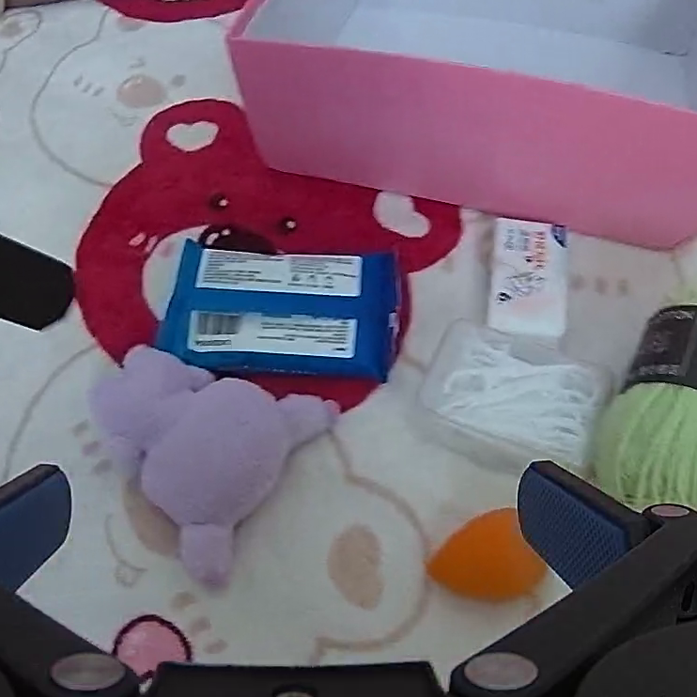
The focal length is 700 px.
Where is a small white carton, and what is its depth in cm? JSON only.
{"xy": [530, 278], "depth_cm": 36.6}
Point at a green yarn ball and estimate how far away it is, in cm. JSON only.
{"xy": [680, 428], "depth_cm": 25.0}
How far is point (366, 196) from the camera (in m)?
0.44
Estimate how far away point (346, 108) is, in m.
0.38
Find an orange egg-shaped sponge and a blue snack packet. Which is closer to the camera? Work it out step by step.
Orange egg-shaped sponge: at (483, 562), depth ≈ 27.8 cm
Blue snack packet: at (281, 311), depth ≈ 37.7 cm
Depths: 27.8 < 37.7
Answer: orange egg-shaped sponge
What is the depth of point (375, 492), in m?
0.33
